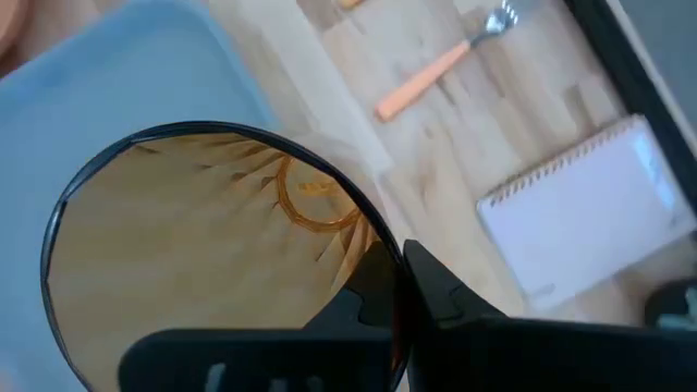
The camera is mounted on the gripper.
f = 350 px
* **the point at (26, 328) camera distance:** 36.3 centimeters
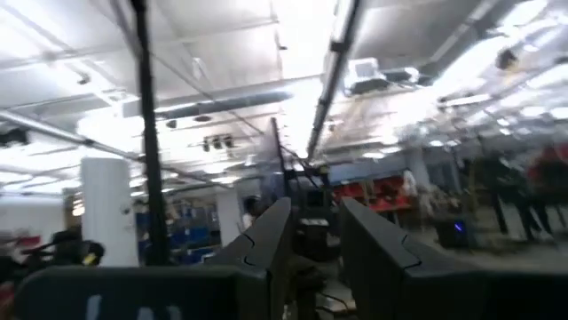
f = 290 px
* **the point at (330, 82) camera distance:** 297.1 centimeters
